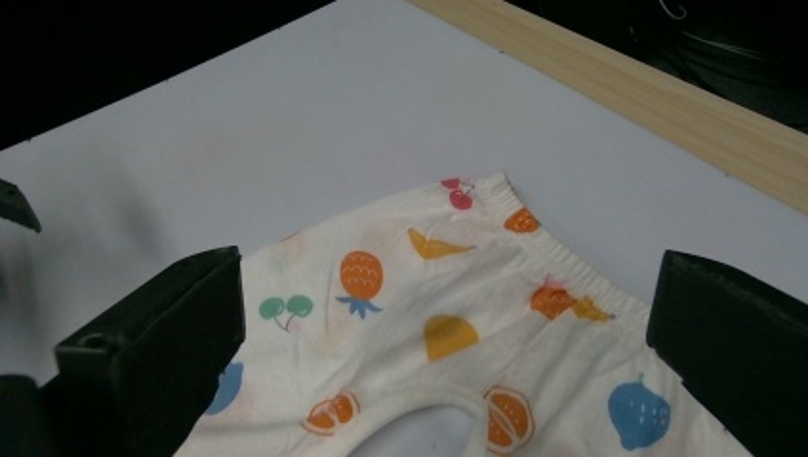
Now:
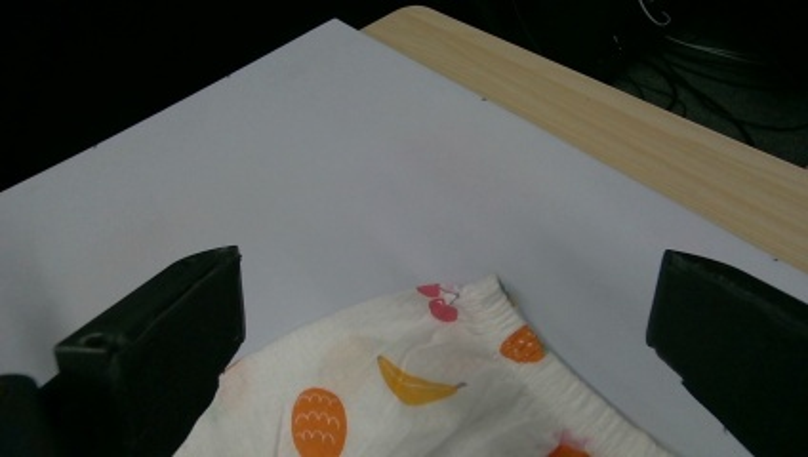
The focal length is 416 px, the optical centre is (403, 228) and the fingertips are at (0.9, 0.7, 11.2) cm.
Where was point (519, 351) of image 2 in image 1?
[518, 225]
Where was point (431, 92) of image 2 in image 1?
[455, 44]
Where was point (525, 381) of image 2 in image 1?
[521, 245]
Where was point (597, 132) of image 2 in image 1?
[597, 84]
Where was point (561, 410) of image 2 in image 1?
[547, 262]
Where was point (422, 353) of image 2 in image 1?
[443, 226]
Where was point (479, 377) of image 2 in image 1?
[486, 242]
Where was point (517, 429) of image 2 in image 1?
[513, 274]
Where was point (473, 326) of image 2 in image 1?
[484, 209]
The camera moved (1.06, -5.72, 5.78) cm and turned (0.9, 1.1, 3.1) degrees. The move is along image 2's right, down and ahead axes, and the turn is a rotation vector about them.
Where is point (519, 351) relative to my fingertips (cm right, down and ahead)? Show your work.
In image 1: (518, 225)
Lens distortion: small
Corrected for the turn = (518, 225) rotated by (-0.9, -1.1, -3.1) degrees = (509, 226)
Disparity in y = 226 - 351 = -125 px
Pixels from centre = 226 - 228 = -2 px
Depth = (focal length * move down - pixels from centre * move ahead) / disparity = (416 * (-5.72) - (-2) * 5.78) / (-125) = (-2379.52 - (-11.56)) / (-125) = -2367.96 / (-125) = 18.9 cm
Right of the camera = (x - centre x) * depth / focal length = (519 - 403) * 18.9 / 416 = 5.3 cm
Down from the camera = (y - centre y) * depth / focal length = (351 - 228) * 18.9 / 416 = 5.6 cm
From the fingertips = (right, down, depth) - fingertips = (5.3, 5.6, 18.9) - (0.9, 0.7, 11.2) = (4.4, 4.9, 7.7) cm
Between the fingers? no
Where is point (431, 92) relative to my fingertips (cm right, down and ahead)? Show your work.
In image 1: (455, 44)
Lens distortion: small
Corrected for the turn = (455, 44) rotated by (-0.9, -1.1, -3.1) degrees = (437, 50)
Disparity in y = 50 - 92 = -42 px
Pixels from centre = 50 - 228 = -178 px
Depth = (focal length * move down - pixels from centre * move ahead) / disparity = (416 * (-5.72) - (-178) * 5.78) / (-42) = (-2379.52 - (-1028.84)) / (-42) = -1350.68 / (-42) = 32.2 cm
Right of the camera = (x - centre x) * depth / focal length = (431 - 403) * 32.2 / 416 = 2.2 cm
Down from the camera = (y - centre y) * depth / focal length = (92 - 228) * 32.2 / 416 = -10.5 cm
From the fingertips = (right, down, depth) - fingertips = (2.2, -10.5, 32.2) - (0.9, 0.7, 11.2) = (1.3, -11.2, 21.0) cm
Between the fingers? no
